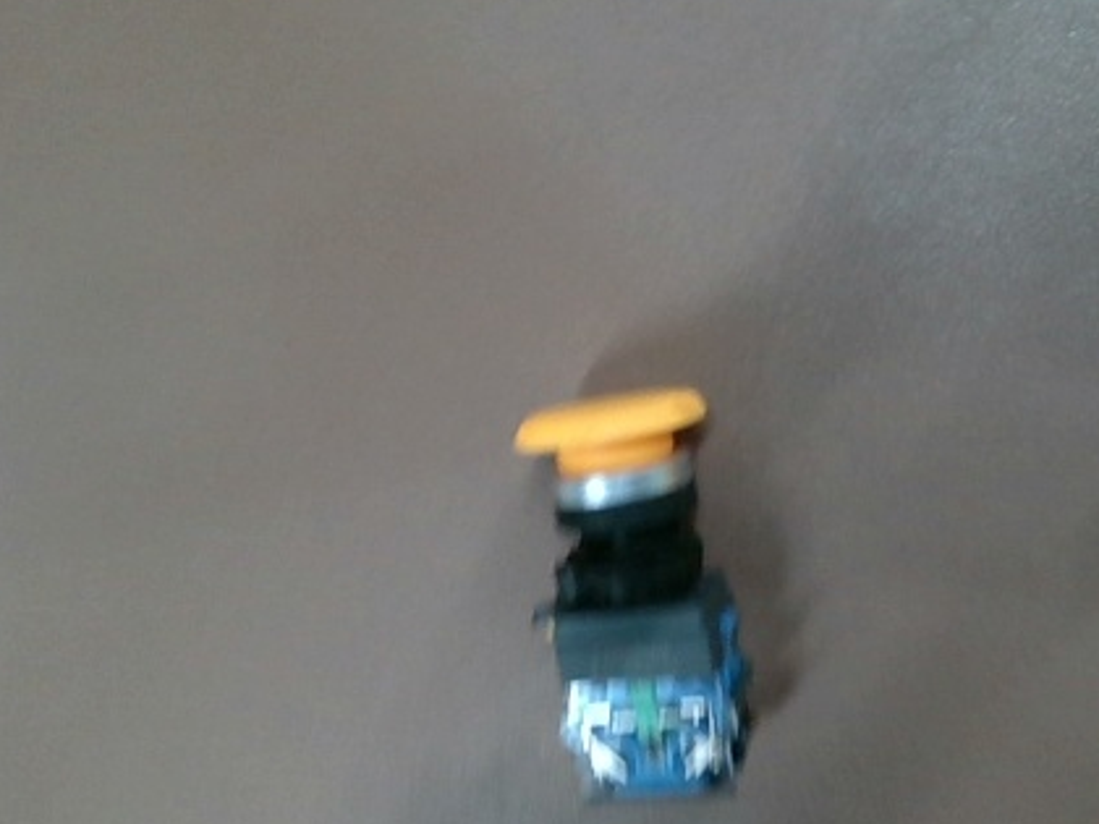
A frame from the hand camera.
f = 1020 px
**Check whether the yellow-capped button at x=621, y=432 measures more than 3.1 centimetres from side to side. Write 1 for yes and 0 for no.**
0

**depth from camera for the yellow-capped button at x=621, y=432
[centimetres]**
I'd say 19.5 centimetres.

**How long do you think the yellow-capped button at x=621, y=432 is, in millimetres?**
Somewhere around 37 millimetres.

